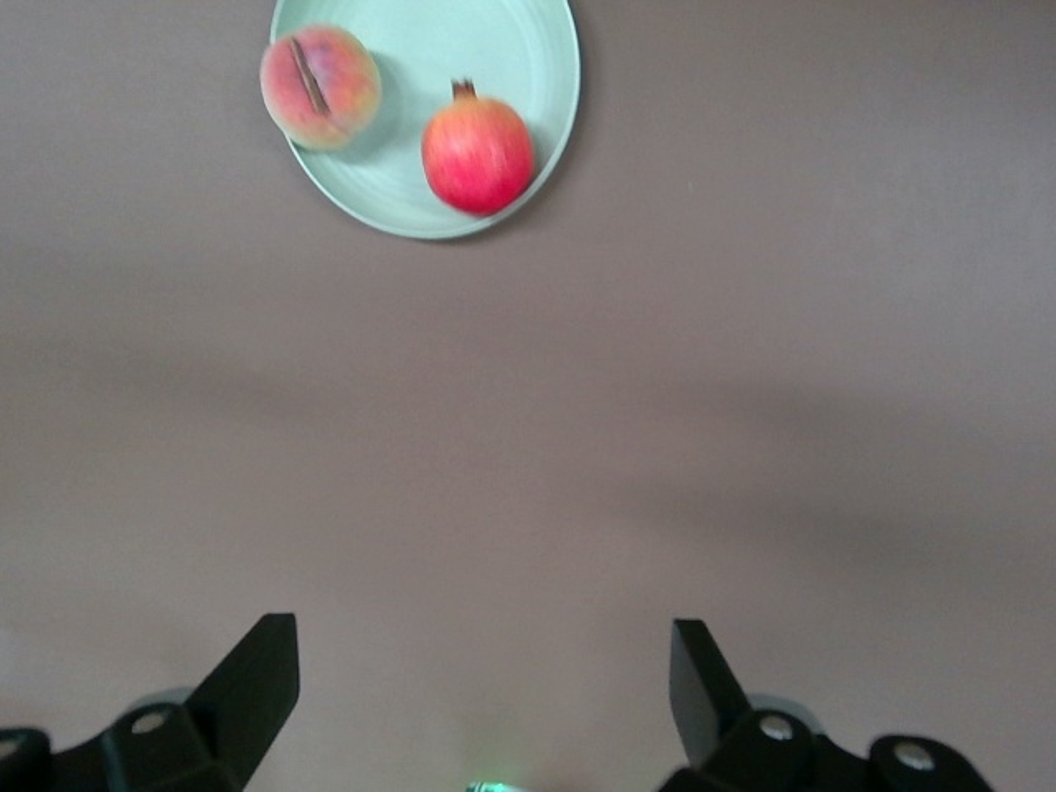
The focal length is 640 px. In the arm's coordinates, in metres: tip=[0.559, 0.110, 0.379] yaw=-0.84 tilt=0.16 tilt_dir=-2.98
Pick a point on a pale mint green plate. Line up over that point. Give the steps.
Pale mint green plate: pixel (515, 48)
Where the gripper would land: (554, 356)
Offset right in the picture ≈ -0.027 m
Offset up in the picture ≈ 0.232 m
Picture right, in the arm's axes = (cos(yaw), sin(yaw)) = (cos(-0.84), sin(-0.84)) = (0.667, -0.745)
Picture up, in the arm's axes = (-sin(yaw), cos(yaw)) = (0.745, 0.667)
Move = offset right · picture right + offset up · picture up = -0.027 · (0.667, -0.745) + 0.232 · (0.745, 0.667) = (0.155, 0.175) m
Target = tip + move = (0.559, 0.110) + (0.155, 0.175) = (0.714, 0.285) m
Distance to move = √(0.155² + 0.175²) = 0.234 m
Lined up to begin with (within 0.02 m)? 0.234 ≥ 0.02, so no
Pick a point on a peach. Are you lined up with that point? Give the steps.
Peach: pixel (320, 83)
Where the gripper would land: (554, 356)
Offset right in the picture ≈ -0.151 m
Offset up in the picture ≈ 0.199 m
Picture right, in the arm's axes = (cos(yaw), sin(yaw)) = (cos(-0.84), sin(-0.84)) = (0.667, -0.745)
Picture up, in the arm's axes = (-sin(yaw), cos(yaw)) = (0.745, 0.667)
Move = offset right · picture right + offset up · picture up = -0.151 · (0.667, -0.745) + 0.199 · (0.745, 0.667) = (0.048, 0.245) m
Target = tip + move = (0.559, 0.110) + (0.048, 0.245) = (0.607, 0.355) m
Distance to move = √(0.048² + 0.245²) = 0.250 m
Lined up (within 0.02 m)? 0.250 ≥ 0.02, so no
